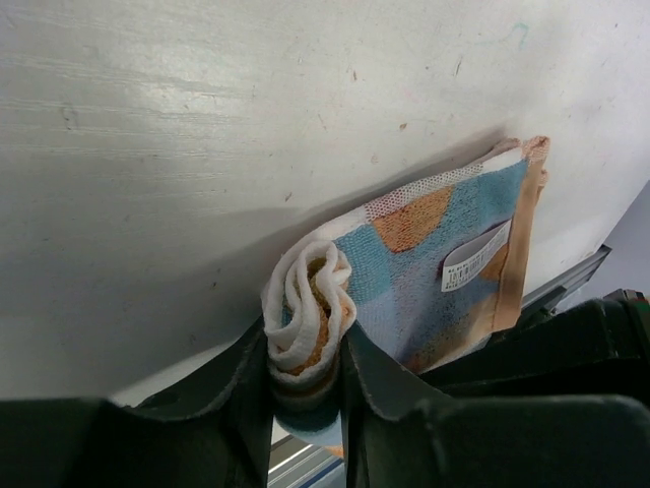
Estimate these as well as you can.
Question: Which of the patterned towel seen at (423,264) and the barcode label seen at (457,273) sits nearer to my fingertips?
Answer: The nearer one: the patterned towel.

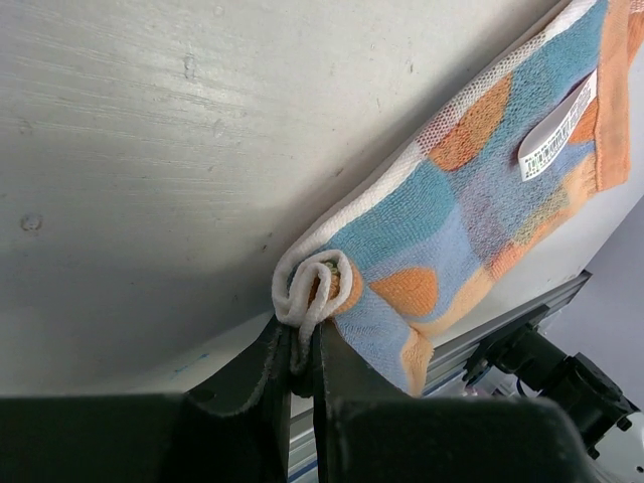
Question: Which of the patterned towel seen at (410,252) and the barcode label seen at (546,140) sits nearer to my fingertips?
Answer: The nearer one: the patterned towel.

